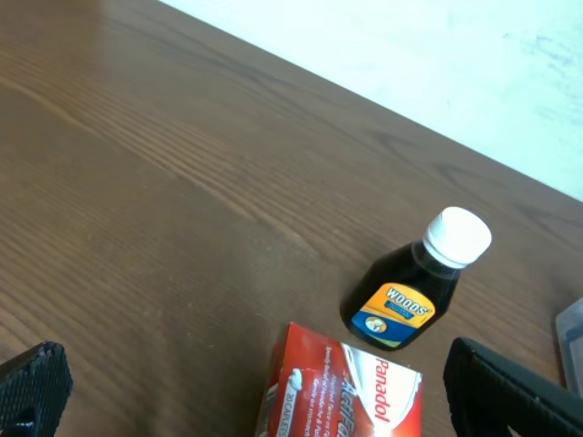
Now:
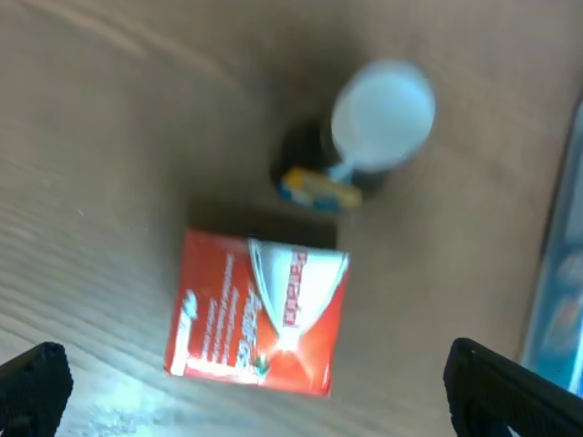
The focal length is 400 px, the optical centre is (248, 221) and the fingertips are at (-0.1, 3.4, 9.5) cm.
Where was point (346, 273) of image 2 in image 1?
[420, 385]
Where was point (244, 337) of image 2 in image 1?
[342, 419]
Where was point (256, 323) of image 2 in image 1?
[352, 409]
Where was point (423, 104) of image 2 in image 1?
[484, 228]
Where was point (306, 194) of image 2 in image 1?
[381, 313]
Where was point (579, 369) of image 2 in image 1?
out of view
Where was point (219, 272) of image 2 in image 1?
[320, 359]
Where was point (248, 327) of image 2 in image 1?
[345, 410]
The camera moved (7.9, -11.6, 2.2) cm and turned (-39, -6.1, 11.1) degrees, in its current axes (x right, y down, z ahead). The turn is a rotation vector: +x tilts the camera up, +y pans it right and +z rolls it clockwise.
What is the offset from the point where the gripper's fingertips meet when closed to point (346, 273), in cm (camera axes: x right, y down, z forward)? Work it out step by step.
Match in image 1: (420, 385)
Lens distortion: small
Corrected for the turn = (420, 385) rotated by (39, 6.1, -11.1) degrees = (475, 60)
Disparity in y = 60 - 273 = -213 px
Pixels from centre = 60 - 221 = -161 px
Depth = (focal length * move down - pixels from centre * move ahead) / disparity = (400 * (-11.6) - (-161) * 2.2) / (-213) = (-4640 - (-354.2)) / (-213) = -4285.8 / (-213) = 20.1 cm
Right of the camera = (x - centre x) * depth / focal length = (346 - 248) * 20.1 / 400 = 4.9 cm
Down from the camera = (y - centre y) * depth / focal length = (273 - 221) * 20.1 / 400 = 2.6 cm
From the fingertips = (right, down, depth) - fingertips = (4.9, 2.6, 20.1) - (-0.1, 3.4, 9.5) = (5.0, -0.8, 10.6) cm
Between the fingers? no
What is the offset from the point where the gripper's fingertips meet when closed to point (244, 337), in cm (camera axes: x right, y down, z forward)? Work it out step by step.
Match in image 1: (342, 419)
Lens distortion: small
Corrected for the turn = (342, 419) rotated by (39, 6.1, -11.1) degrees = (390, 109)
Disparity in y = 109 - 337 = -228 px
Pixels from centre = 109 - 221 = -112 px
Depth = (focal length * move down - pixels from centre * move ahead) / disparity = (400 * (-11.6) - (-112) * 2.2) / (-228) = (-4640 - (-246.4)) / (-228) = -4393.6 / (-228) = 19.3 cm
Right of the camera = (x - centre x) * depth / focal length = (244 - 248) * 19.3 / 400 = -0.2 cm
Down from the camera = (y - centre y) * depth / focal length = (337 - 221) * 19.3 / 400 = 5.6 cm
From the fingertips = (right, down, depth) - fingertips = (-0.2, 5.6, 19.3) - (-0.1, 3.4, 9.5) = (-0.1, 2.2, 9.8) cm
Between the fingers? no
